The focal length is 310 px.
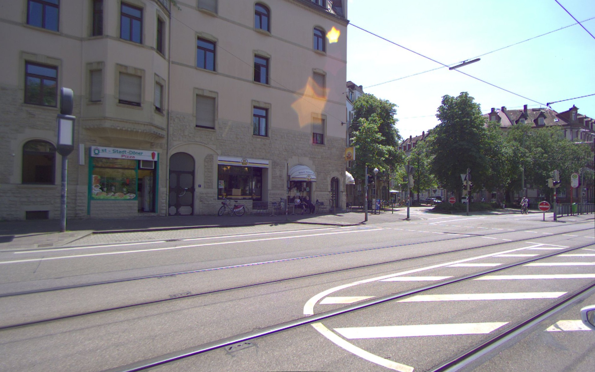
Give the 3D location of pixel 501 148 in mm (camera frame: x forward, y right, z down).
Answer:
(37739, 24984, -4730)

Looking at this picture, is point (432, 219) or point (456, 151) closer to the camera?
point (432, 219)

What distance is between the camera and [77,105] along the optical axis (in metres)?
14.9

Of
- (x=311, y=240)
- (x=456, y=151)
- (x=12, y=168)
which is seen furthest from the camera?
(x=456, y=151)

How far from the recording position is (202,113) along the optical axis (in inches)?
736

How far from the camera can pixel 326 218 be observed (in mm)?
18525

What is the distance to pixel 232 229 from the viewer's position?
1332 centimetres

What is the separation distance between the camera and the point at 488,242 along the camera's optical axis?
976cm

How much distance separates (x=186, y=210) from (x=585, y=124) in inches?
3390

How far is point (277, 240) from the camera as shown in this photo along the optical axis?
942cm

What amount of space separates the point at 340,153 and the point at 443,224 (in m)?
10.5

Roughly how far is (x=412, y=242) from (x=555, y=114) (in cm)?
7658

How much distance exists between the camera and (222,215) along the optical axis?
16.7 meters

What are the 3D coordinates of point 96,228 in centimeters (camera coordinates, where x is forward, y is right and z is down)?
(1160, -772, 148)

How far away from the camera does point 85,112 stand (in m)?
14.7

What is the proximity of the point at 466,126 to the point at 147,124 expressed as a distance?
34727 mm

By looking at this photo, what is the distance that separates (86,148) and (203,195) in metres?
6.23

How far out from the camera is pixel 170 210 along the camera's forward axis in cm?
1758

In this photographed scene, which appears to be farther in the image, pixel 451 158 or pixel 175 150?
pixel 451 158

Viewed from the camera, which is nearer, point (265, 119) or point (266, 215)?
point (266, 215)

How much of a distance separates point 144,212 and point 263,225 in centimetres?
686

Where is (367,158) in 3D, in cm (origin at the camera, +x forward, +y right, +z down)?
(2992, 664, -280)

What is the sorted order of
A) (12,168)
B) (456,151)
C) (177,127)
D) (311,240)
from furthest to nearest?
(456,151) > (177,127) > (12,168) > (311,240)
